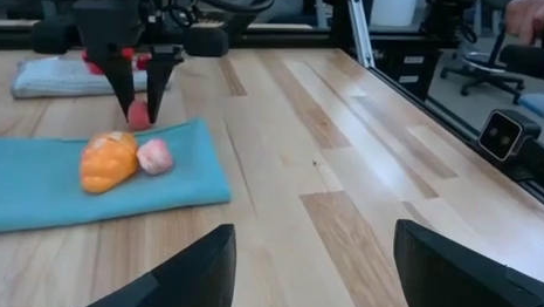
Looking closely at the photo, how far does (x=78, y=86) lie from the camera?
482mm

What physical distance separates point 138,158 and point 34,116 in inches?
7.50

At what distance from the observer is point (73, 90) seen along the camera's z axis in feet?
1.573

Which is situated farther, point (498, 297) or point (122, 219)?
point (122, 219)

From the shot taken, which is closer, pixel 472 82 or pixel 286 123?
pixel 286 123

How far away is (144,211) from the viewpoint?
304mm

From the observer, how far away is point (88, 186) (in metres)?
0.307

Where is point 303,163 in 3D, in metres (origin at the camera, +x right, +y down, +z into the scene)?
(0.032, 0.011, 0.391)

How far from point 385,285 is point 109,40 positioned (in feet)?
0.995

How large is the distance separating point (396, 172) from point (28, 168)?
0.342 metres

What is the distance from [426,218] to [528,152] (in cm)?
15.3

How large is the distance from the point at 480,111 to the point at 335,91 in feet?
9.196

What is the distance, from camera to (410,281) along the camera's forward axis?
3.69 inches

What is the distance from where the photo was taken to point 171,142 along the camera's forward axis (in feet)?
1.240

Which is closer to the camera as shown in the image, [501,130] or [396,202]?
[396,202]

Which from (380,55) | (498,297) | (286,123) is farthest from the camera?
(380,55)

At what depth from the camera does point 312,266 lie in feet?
0.902

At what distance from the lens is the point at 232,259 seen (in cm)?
9.7

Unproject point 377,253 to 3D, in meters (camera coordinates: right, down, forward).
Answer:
(0.082, 0.078, 0.290)

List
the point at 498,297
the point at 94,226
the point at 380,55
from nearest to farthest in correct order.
the point at 498,297 → the point at 94,226 → the point at 380,55

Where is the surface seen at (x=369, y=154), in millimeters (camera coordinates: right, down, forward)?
(107, 1, 417)

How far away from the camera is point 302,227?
0.309 metres

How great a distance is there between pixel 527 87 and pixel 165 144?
3.746 meters
